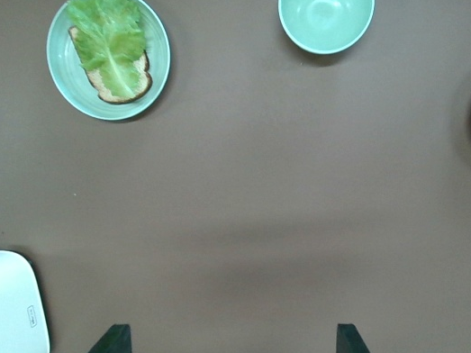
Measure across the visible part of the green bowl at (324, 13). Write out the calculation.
Physical span ≈ 13.3 cm
Edge pixels: (279, 17), (372, 17)
Apparent span = 372 − 279 = 93 px
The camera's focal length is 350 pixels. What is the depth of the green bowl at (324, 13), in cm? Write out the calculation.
Distance = focal length × physical span ÷ apparent span = 350 × 13.3 ÷ 93 = 50.1 cm
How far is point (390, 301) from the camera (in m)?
0.61
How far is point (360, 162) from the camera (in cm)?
57.6
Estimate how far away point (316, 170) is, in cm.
58.1
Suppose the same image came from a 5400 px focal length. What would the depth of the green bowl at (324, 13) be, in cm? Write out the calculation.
Distance = focal length × physical span ÷ apparent span = 5400 × 13.3 ÷ 93 = 772.3 cm
